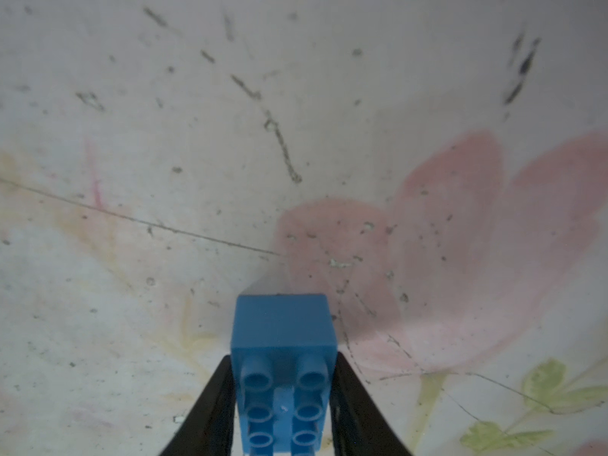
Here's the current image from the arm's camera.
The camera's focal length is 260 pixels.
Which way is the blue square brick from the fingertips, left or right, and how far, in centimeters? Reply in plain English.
Around 0.1 cm to the right.
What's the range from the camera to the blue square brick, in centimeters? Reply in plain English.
The blue square brick sits about 7.7 cm away.
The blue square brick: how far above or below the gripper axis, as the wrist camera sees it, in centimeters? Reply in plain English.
You need 2.4 cm up.
